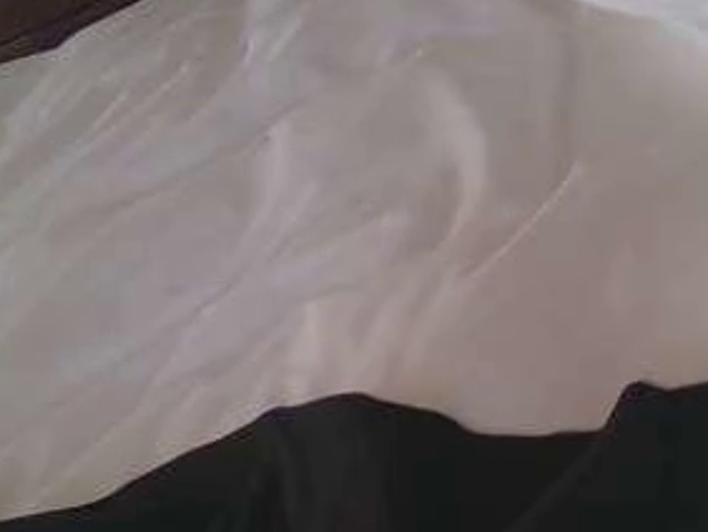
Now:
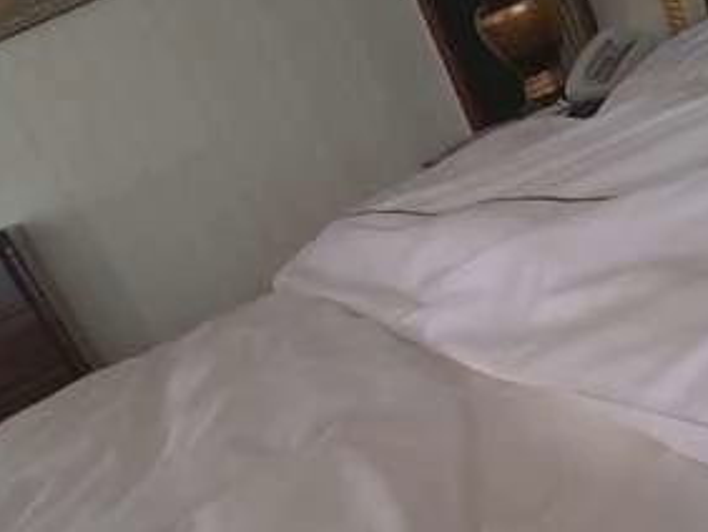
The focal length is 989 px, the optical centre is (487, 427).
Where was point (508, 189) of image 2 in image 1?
out of view
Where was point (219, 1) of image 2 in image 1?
out of view
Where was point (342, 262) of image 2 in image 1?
out of view
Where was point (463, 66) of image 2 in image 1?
out of view
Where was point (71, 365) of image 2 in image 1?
out of view
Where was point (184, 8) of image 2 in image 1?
out of view
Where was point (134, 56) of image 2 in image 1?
out of view
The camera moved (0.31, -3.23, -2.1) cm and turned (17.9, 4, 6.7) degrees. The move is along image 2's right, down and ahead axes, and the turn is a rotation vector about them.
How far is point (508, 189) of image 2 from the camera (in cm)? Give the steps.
Match in image 1: out of view, so can't triangulate
Depth by eye ≈ 90.4 cm
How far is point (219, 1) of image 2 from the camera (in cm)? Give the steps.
Match in image 1: out of view, so can't triangulate
Depth by eye ≈ 312.3 cm
